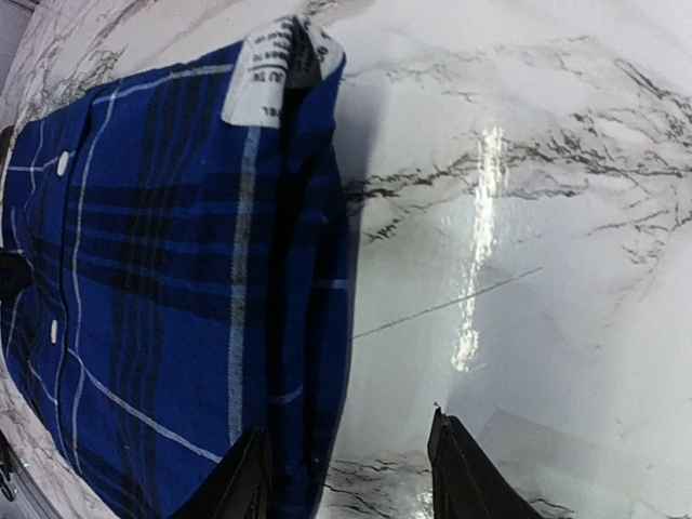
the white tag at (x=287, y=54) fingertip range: 11 cm
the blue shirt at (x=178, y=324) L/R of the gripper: left
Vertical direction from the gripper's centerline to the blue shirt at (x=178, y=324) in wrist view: up
